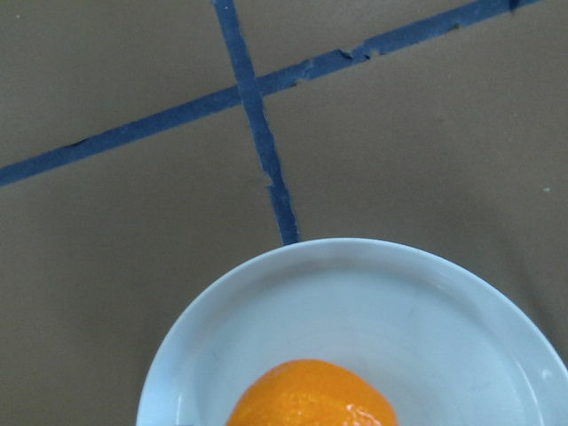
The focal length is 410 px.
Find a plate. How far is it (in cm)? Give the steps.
Location: (389, 311)
Edges: (169, 332), (540, 332)
Size in the image = 540 - 169 = 371 px
Real size ~ 15.1 cm
Depth = focal length * real size / size in the image = 410 * 15.1 / 371 = 16.7 cm
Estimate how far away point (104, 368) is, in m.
0.202
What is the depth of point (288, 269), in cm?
17.8
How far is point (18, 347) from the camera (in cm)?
20.9
